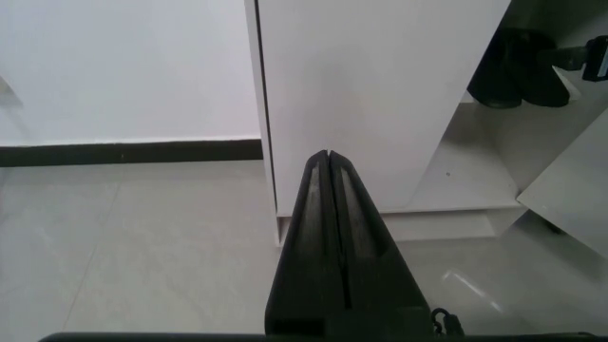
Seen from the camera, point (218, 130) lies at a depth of 624 millimetres.
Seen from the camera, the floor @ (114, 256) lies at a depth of 560 millimetres.
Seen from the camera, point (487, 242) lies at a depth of 602 millimetres.
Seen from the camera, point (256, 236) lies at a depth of 590 millimetres.
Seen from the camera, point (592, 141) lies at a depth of 376 millimetres.
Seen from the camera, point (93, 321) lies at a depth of 497 millimetres.
